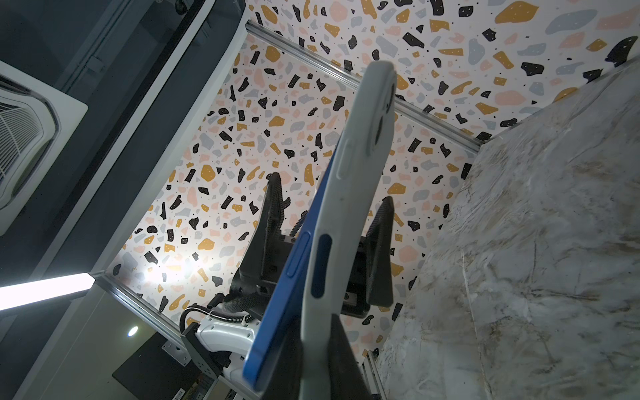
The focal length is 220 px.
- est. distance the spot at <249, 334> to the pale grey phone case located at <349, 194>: 0.34 m
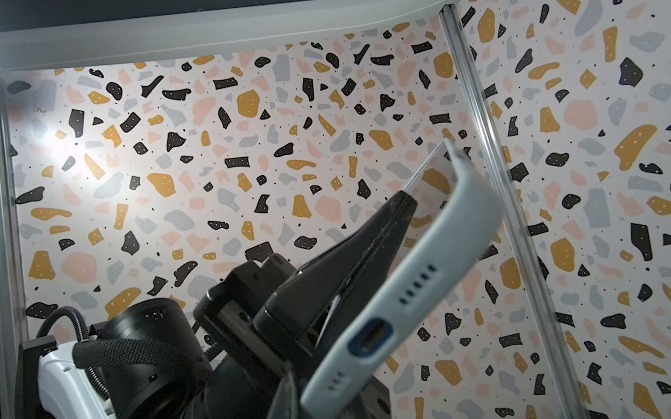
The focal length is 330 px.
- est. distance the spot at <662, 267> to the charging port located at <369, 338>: 0.71 m
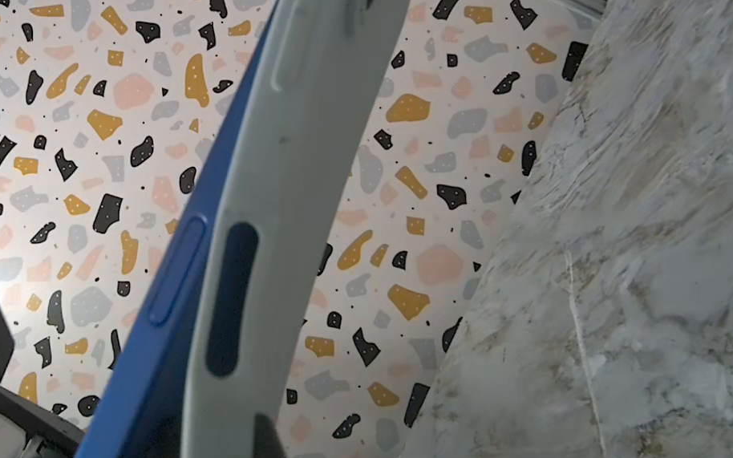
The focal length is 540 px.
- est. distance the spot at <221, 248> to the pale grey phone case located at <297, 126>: 0.02 m
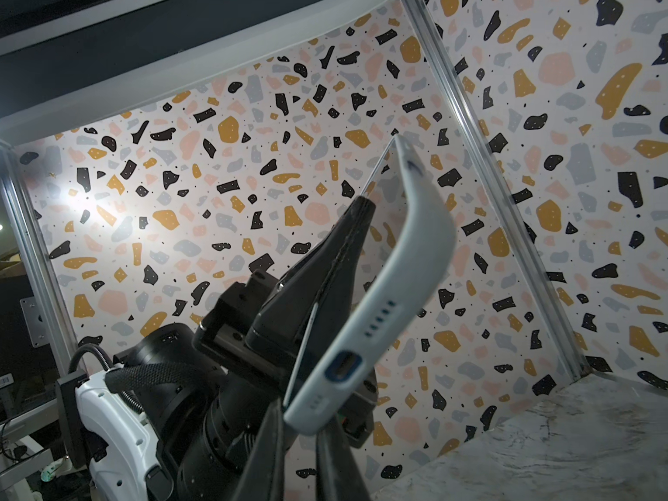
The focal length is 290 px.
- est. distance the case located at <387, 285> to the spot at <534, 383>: 0.86 m
